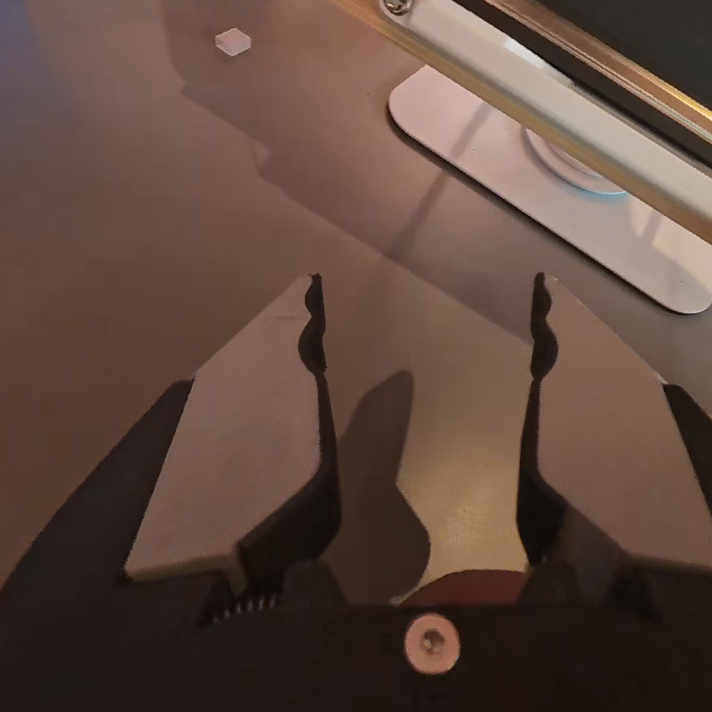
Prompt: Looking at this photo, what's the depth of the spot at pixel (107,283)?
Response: 194 mm

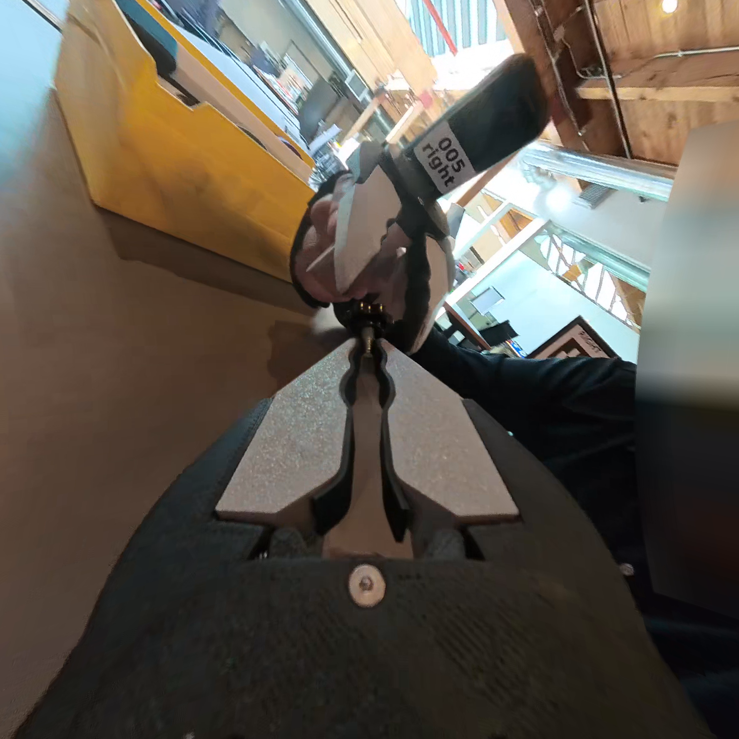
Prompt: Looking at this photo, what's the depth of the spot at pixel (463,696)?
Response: 40 mm

